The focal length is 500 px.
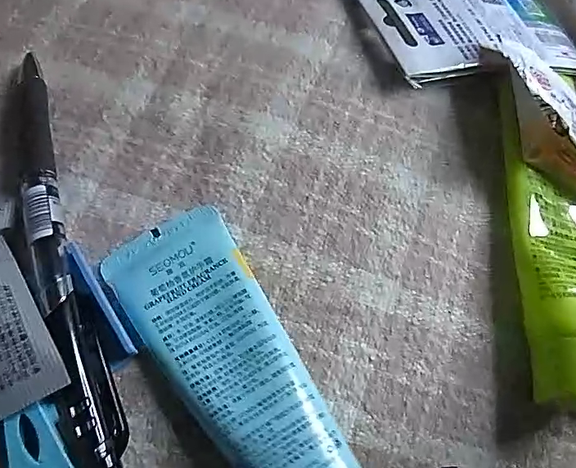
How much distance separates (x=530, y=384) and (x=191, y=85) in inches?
5.80

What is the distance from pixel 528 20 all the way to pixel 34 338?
0.227m

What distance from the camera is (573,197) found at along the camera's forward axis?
154mm

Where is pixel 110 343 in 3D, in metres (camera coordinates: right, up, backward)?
(-0.048, -0.027, -0.127)

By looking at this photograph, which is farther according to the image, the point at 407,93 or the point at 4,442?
the point at 407,93

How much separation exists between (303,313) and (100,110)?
94mm

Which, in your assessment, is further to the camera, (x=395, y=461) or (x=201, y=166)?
(x=201, y=166)

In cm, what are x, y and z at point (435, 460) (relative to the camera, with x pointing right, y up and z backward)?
(4.2, -6.4, -12.9)

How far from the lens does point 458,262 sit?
0.502 ft

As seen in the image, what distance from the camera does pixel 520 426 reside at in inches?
5.36

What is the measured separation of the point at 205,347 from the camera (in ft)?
0.400

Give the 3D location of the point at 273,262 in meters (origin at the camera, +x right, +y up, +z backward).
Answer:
(-0.004, -0.008, -0.145)

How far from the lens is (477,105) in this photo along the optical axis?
177 mm

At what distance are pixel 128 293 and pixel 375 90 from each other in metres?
0.107

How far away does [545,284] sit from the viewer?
0.459 feet

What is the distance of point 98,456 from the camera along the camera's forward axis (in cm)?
11.0

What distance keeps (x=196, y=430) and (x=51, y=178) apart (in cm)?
8.3

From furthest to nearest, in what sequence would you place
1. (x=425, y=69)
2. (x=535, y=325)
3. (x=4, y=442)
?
1. (x=425, y=69)
2. (x=535, y=325)
3. (x=4, y=442)

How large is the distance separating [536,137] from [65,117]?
0.156 m

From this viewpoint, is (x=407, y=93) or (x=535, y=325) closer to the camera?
(x=535, y=325)

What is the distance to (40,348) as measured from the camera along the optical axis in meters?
0.111

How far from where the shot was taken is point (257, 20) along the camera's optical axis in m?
0.177

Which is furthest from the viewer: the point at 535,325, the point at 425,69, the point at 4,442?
the point at 425,69
